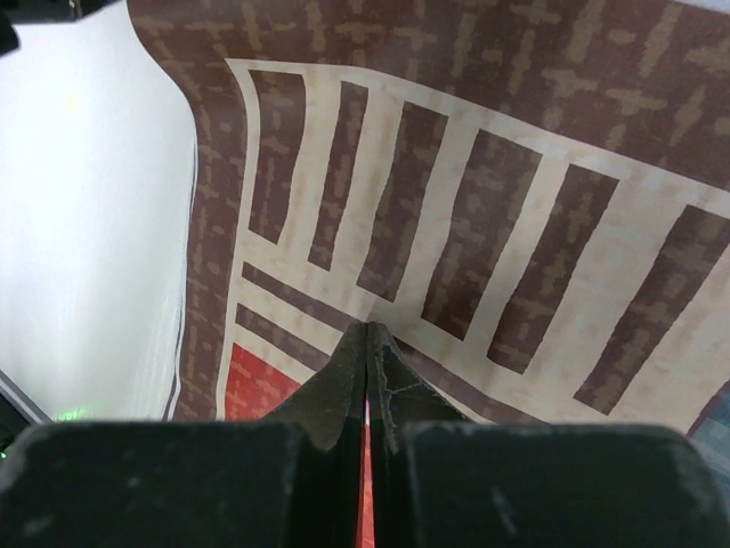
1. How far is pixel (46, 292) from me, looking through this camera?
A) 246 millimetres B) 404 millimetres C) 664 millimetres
A
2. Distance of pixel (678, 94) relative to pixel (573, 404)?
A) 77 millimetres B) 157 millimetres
A
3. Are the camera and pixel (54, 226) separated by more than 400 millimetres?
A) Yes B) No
B
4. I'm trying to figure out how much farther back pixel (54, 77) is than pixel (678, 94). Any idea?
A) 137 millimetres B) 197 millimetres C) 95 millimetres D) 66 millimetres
C
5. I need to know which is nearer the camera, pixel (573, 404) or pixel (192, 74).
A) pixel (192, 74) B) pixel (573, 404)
B
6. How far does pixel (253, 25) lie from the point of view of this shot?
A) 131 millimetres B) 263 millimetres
A
